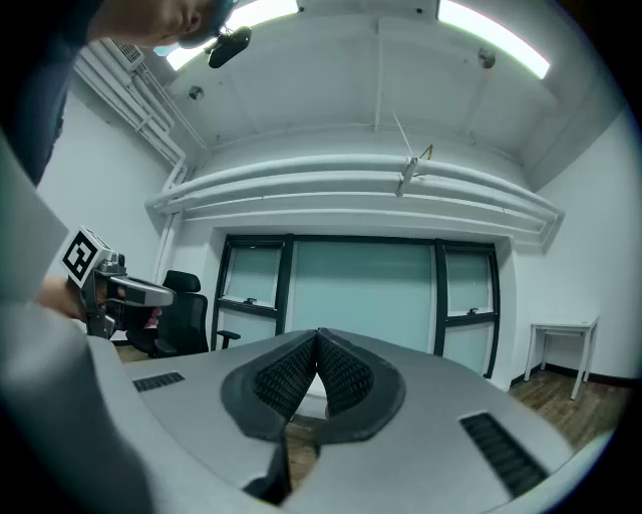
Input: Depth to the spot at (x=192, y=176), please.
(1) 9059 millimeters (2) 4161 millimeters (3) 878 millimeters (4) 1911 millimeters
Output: (4) 1911 millimeters
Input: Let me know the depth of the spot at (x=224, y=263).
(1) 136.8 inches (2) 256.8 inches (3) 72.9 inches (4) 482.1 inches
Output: (3) 72.9 inches
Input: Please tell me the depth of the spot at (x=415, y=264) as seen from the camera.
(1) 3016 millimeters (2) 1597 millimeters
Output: (2) 1597 millimeters
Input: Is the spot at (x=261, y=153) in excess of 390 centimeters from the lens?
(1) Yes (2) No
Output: (2) No
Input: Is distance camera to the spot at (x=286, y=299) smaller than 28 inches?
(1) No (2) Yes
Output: (1) No
